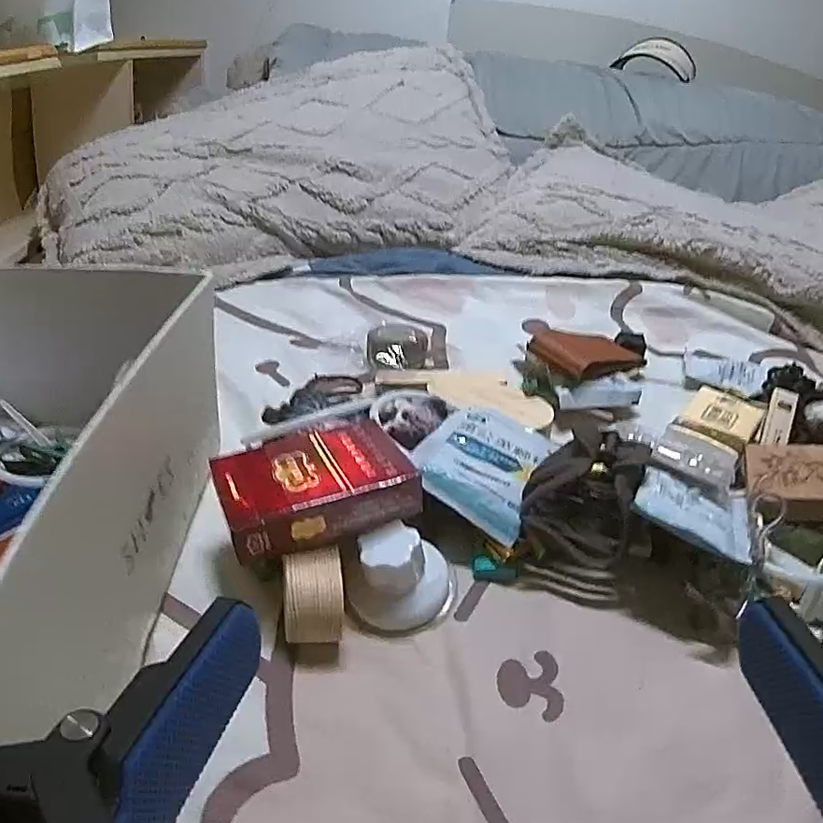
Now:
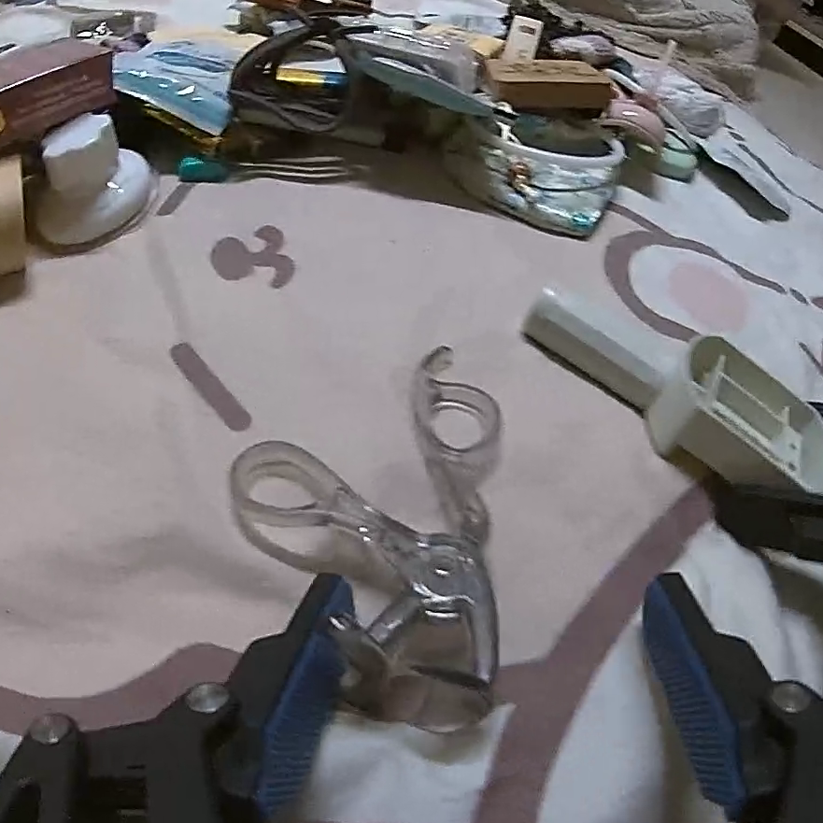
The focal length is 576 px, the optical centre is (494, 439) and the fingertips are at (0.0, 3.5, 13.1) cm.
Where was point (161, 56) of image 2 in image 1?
[458, 440]
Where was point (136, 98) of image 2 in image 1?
[440, 501]
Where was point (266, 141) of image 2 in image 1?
[549, 549]
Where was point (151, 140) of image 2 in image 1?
[447, 524]
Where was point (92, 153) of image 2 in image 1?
[403, 569]
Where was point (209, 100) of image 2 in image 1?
[503, 511]
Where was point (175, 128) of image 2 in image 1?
[470, 524]
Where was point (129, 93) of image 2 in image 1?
[433, 495]
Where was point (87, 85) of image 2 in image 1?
[398, 500]
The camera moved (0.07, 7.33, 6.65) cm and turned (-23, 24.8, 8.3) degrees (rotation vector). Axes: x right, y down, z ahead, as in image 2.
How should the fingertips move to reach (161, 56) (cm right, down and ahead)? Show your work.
In image 1: (458, 440)
Lens distortion: too large to triangulate
Depth by eye ≈ 18.8 cm
Right of the camera ≈ -15.4 cm
Down from the camera ≈ -17.7 cm
From the fingertips = (right, down, depth) − fingertips = (-15.4, -17.7, 18.8) − (0.0, 3.5, 13.1) = (-15.4, -21.2, 5.7) cm
If I closed now, would that point be between the fingertips? no
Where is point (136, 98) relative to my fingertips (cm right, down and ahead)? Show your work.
In image 1: (440, 501)
Lens distortion: too large to triangulate
Depth by eye ≈ 17.1 cm
Right of the camera ≈ -14.7 cm
Down from the camera ≈ -14.0 cm
From the fingertips = (right, down, depth) − fingertips = (-14.7, -14.0, 17.1) − (0.0, 3.5, 13.1) = (-14.7, -17.5, 4.0) cm
If I closed now, would that point be between the fingertips? no
